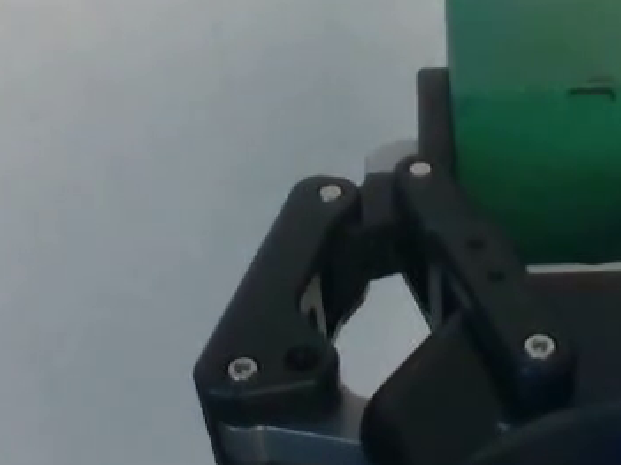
> How far off is pixel [25, 404] from whoever took this picture? Write numbers in words.
Fifty-seven centimetres
> What's the distance to pixel [276, 78] from the camera position? Write numbers in words.
Forty-four centimetres
> Work out how far pixel [101, 372] is from pixel [276, 78]. Write numbers in words.
Nineteen centimetres
> Please verify whether the lens is less than 30 centimetres from pixel [121, 297]. Reply YES or NO.
NO
> In this image, is pixel [278, 168] over 20 centimetres away from the camera? Reply YES or NO.
YES
> how far away is pixel [64, 172] from the camera in this shot
Write numbers in words.
Forty-eight centimetres
